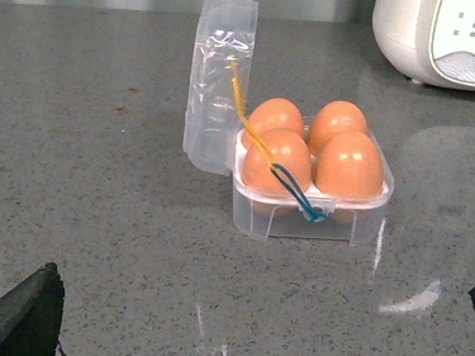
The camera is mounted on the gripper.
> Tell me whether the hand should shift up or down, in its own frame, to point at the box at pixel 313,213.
down
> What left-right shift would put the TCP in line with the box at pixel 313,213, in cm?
right by 4.4 centimeters
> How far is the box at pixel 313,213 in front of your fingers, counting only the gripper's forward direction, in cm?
around 16.8 centimeters
